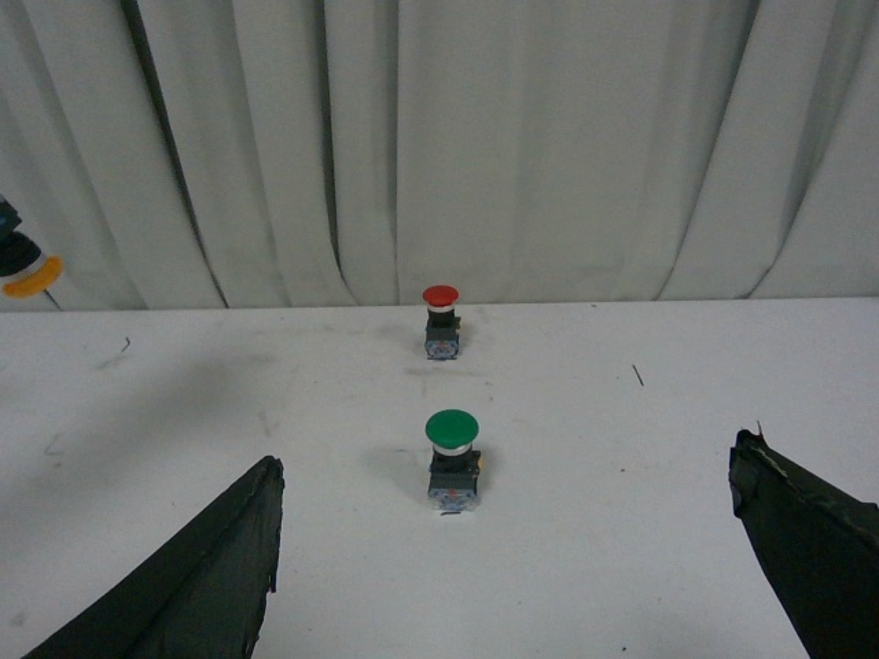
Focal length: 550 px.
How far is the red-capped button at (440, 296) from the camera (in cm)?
55.0
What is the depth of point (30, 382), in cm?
58.8
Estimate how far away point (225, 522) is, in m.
0.079
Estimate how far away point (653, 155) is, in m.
0.579
